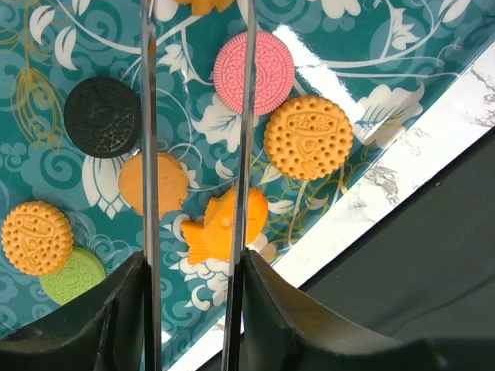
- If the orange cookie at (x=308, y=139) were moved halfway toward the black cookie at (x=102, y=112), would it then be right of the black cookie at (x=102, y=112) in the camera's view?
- Yes
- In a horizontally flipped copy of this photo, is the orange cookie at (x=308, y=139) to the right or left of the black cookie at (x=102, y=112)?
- Left
